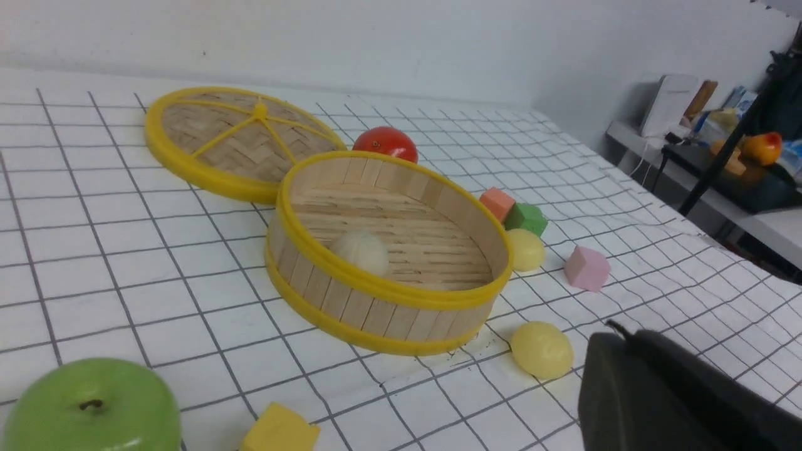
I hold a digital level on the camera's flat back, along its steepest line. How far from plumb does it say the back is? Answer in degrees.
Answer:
around 32 degrees
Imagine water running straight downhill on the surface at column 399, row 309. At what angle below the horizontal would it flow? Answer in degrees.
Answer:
around 90 degrees
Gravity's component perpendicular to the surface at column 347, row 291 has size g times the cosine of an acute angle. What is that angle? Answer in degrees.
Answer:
around 89 degrees
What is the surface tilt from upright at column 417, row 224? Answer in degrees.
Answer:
around 84 degrees
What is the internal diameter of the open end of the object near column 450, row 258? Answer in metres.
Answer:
around 0.194 metres
